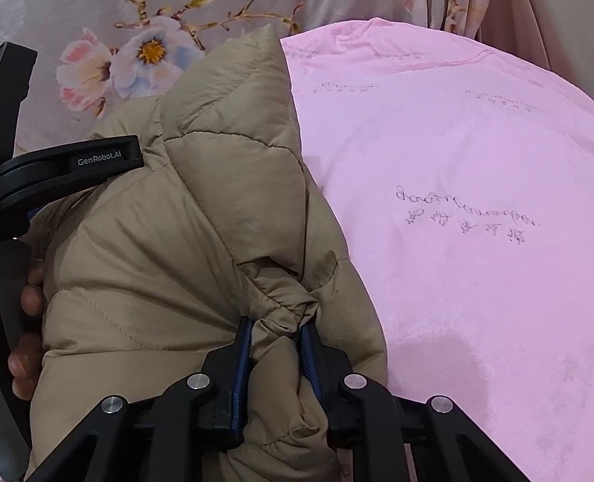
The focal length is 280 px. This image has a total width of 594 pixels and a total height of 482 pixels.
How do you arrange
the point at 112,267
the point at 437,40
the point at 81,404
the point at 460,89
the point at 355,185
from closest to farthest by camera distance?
the point at 81,404
the point at 112,267
the point at 355,185
the point at 460,89
the point at 437,40

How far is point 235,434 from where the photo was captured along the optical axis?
0.197 ft

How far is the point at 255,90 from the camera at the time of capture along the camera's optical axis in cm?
11.6

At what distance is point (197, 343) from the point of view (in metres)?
0.113

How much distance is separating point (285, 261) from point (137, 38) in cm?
65.2

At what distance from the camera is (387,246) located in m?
0.157

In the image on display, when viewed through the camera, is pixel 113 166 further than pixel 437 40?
No

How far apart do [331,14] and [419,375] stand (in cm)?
67.8

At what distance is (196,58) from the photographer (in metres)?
0.530

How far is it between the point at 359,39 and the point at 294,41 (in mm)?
138

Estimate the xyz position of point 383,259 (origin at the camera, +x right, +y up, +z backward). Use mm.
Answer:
(48, -10, -152)

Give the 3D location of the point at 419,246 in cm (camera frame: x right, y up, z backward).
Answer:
(6.9, -0.3, -15.1)

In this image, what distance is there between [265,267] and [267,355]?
0.035 m

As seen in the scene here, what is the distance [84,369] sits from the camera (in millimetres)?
87

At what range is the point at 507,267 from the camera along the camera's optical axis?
4.87 inches

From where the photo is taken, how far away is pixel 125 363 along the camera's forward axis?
94 mm

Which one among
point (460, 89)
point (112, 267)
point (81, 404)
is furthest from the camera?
point (460, 89)

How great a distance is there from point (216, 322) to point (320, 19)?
665 mm

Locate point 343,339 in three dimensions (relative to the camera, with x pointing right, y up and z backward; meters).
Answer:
(0.018, -0.037, -0.103)

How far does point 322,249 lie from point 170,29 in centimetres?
63.8

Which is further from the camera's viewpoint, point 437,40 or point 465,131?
point 437,40

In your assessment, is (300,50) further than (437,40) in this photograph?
Yes

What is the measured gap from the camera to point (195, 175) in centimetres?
11.5
